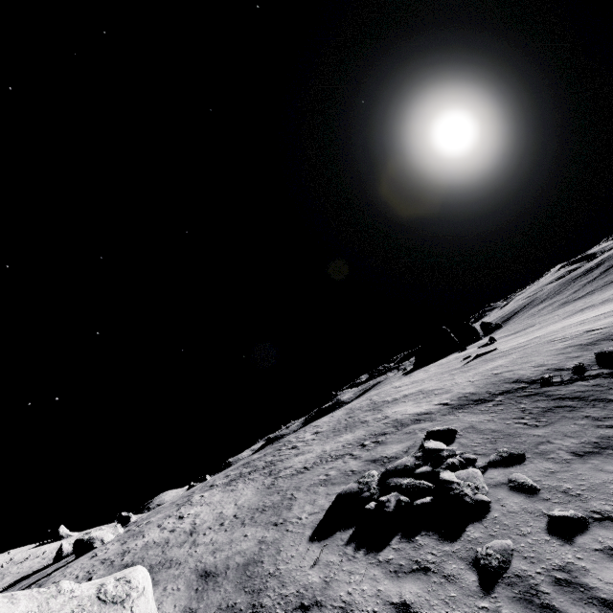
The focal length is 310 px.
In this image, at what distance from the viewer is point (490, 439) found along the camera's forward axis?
1202cm

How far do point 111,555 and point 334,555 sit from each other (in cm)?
1524

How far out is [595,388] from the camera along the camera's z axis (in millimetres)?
13070

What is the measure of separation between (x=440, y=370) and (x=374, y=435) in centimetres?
2539

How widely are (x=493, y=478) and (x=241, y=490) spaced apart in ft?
50.3

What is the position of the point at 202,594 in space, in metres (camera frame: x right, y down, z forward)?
(-3.08, 8.52, 9.07)

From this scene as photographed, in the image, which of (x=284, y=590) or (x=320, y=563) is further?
(x=320, y=563)

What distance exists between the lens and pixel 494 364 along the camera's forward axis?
2355 centimetres

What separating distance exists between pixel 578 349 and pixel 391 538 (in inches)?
699

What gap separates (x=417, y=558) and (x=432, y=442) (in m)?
5.47

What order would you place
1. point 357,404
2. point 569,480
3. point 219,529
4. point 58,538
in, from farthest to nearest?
point 58,538 → point 357,404 → point 219,529 → point 569,480

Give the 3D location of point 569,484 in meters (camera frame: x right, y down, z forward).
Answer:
(7.02, 4.74, 8.18)

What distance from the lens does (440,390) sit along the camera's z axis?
2303 centimetres

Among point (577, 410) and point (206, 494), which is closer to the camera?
point (577, 410)

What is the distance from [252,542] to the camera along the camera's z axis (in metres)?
10.9

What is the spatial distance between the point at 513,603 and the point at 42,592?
8803 millimetres

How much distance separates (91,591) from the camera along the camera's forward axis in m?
6.28

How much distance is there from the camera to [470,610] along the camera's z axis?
19.0 ft

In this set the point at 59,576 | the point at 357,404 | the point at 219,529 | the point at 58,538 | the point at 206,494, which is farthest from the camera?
the point at 58,538

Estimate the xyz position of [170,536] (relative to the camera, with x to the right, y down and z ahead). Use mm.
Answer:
(-6906, 11737, 15617)

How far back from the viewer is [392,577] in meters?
7.17

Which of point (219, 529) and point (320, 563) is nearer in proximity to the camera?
point (320, 563)

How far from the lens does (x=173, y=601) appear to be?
9.20 m
